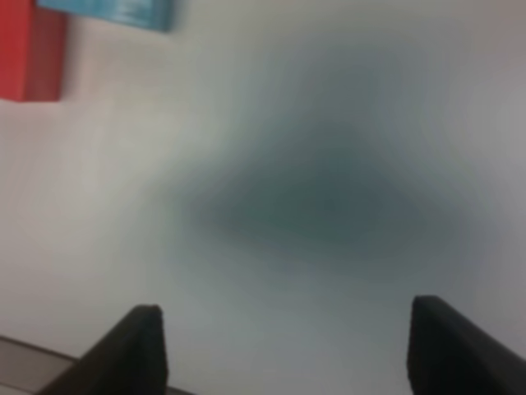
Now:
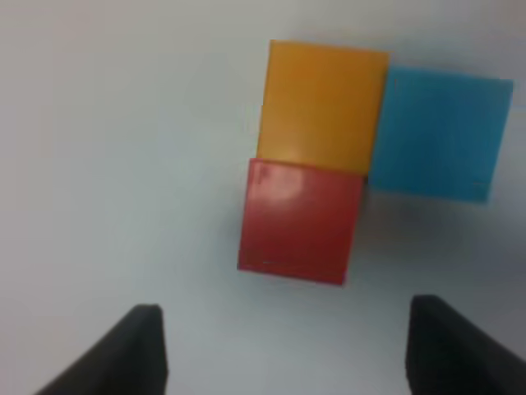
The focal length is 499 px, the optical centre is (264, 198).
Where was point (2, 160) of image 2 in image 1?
out of view
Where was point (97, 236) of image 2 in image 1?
out of view
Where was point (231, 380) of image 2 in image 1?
out of view
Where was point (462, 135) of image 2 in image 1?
out of view
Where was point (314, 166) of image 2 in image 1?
out of view
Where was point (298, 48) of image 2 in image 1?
out of view
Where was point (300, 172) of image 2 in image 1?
out of view
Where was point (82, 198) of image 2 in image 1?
out of view
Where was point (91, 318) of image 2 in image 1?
out of view
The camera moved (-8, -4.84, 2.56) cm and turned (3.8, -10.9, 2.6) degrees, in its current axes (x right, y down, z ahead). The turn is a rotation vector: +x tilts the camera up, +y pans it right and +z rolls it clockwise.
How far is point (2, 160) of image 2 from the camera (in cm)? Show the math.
Match in image 1: out of view, so can't triangulate
Depth by eye ≈ 24.0 cm
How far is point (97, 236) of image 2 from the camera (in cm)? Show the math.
Match in image 1: out of view, so can't triangulate
Depth by eye ≈ 23.9 cm
